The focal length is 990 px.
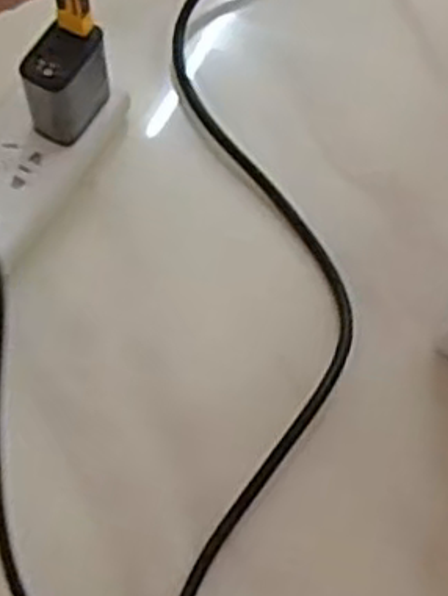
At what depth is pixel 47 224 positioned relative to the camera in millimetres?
495

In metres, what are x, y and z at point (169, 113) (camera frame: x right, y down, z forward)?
(-0.029, -0.098, 0.525)

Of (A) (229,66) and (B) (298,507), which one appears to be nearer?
(B) (298,507)

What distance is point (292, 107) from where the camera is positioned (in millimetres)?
540

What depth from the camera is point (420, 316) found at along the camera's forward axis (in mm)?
512

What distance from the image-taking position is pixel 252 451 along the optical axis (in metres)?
0.486

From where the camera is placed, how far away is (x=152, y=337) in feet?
1.634

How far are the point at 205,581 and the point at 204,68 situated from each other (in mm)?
267

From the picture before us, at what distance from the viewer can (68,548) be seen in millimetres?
449

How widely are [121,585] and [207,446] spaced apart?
0.262 feet

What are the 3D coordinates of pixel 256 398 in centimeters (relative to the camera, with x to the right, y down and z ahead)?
(1.6, 5.0, 49.5)

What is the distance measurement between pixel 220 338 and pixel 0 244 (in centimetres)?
12.0

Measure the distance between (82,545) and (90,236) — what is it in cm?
15.6

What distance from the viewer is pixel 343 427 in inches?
19.47

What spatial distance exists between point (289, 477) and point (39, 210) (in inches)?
7.15

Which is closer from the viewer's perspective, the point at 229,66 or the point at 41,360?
the point at 41,360

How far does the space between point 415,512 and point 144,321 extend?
161mm

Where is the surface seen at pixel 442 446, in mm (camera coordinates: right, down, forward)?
(106, 73, 497)

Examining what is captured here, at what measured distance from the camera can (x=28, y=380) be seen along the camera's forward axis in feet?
1.557

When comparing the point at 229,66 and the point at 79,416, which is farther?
the point at 229,66

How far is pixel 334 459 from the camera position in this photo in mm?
490
